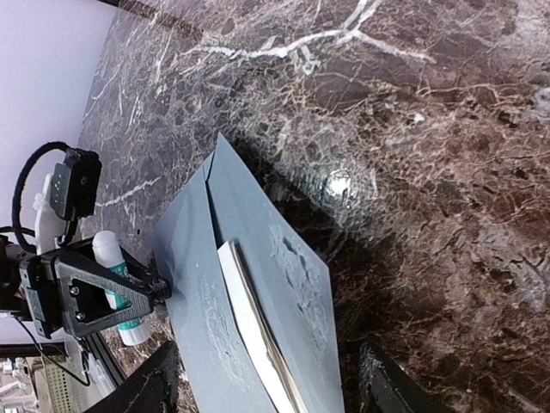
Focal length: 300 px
(1) Were the envelope at (x=222, y=206) and the glue stick at (x=134, y=331) swapped, would the camera then see the glue stick at (x=134, y=331) to the left or right of the envelope at (x=222, y=206)?
Solution: right
(2) Scanning this photo from top to bottom, which do you reach first, the glue stick at (x=134, y=331) or the envelope at (x=222, y=206)?
Solution: the envelope
(3) Someone faces the lens and wants the envelope at (x=222, y=206). Starting from the glue stick at (x=134, y=331), which way should they reach, their right or left?
Solution: left
(4) If a printer prints this photo starting from its top edge, which of the glue stick at (x=134, y=331) or the envelope at (x=222, y=206) gets printed first?
Solution: the envelope
